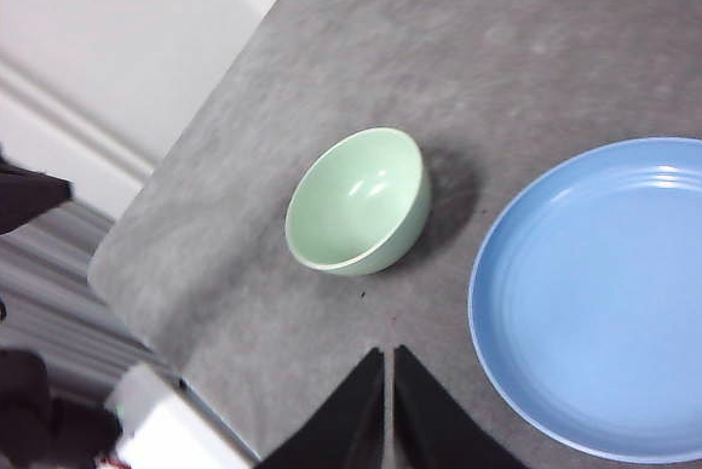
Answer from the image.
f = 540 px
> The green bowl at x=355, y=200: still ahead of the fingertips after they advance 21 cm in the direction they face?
yes
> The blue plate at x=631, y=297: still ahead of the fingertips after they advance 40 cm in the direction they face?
no
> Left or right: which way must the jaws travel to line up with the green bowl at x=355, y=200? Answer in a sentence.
To reach the green bowl at x=355, y=200, the hand has to go left.
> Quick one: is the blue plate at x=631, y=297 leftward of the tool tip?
no
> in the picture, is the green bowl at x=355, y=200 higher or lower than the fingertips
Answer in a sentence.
The green bowl at x=355, y=200 is higher in the picture.
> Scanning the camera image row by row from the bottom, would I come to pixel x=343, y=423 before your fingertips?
Yes.
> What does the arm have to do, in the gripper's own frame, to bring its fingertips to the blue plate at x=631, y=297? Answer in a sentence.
You'd move 14.9 cm to the right, 8.4 cm down and 19.3 cm forward.
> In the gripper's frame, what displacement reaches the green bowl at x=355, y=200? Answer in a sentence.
It's 2.9 cm to the left, 8.2 cm down and 38.0 cm forward in the gripper's frame.
